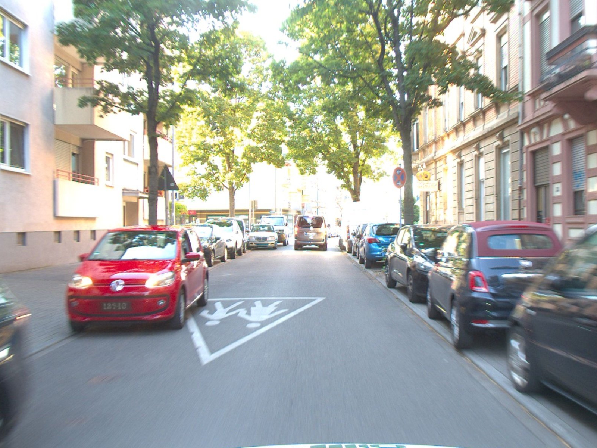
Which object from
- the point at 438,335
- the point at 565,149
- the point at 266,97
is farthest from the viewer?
the point at 266,97

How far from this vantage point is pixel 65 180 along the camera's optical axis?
2185 cm

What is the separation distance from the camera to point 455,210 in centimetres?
2729

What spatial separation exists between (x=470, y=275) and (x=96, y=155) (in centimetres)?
1938

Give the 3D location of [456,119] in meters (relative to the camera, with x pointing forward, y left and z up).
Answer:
(26.90, -7.13, 4.50)

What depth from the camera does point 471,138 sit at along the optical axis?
78.3 feet

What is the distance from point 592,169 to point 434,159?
55.7 feet

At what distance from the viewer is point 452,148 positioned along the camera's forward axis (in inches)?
1075

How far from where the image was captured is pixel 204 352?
23.6 feet

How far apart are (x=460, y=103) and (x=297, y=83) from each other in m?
11.2

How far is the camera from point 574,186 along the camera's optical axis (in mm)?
15460

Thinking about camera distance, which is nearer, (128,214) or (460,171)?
(460,171)

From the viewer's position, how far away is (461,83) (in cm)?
1465

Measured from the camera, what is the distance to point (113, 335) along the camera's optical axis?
858 centimetres

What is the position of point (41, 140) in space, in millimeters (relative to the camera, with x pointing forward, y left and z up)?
(18766, 7838, 2431)

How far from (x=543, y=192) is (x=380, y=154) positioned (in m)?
20.0

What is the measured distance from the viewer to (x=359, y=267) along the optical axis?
21277mm

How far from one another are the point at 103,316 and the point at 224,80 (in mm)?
10759

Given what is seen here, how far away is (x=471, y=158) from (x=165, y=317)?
18.9 meters

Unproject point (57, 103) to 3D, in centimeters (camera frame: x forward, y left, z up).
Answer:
(1971, 773, 367)

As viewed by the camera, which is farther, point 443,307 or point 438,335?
point 443,307

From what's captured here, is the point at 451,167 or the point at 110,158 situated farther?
the point at 451,167

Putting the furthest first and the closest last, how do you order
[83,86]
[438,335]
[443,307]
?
[83,86]
[443,307]
[438,335]
